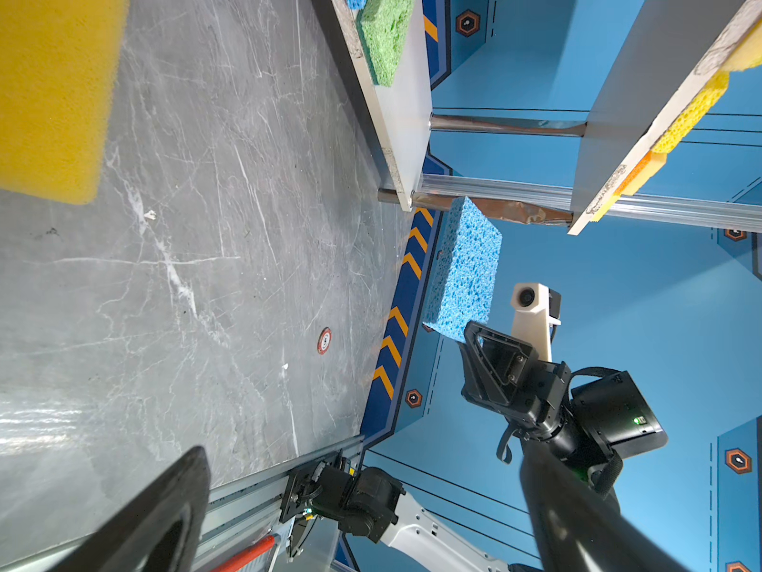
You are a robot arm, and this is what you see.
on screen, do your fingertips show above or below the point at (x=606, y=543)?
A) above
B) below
A)
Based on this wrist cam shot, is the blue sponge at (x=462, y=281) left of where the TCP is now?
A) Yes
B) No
B)
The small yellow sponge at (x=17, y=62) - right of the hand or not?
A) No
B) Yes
A)
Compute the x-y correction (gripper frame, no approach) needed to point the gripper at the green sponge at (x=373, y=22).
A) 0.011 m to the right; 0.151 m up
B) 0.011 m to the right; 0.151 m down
A)
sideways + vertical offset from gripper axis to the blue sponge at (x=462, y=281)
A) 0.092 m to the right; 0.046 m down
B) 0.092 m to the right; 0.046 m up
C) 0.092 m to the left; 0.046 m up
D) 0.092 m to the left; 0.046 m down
A)
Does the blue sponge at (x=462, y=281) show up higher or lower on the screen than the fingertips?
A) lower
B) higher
B)
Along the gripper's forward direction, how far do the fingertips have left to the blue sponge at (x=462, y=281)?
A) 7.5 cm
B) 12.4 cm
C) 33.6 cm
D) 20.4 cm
D)
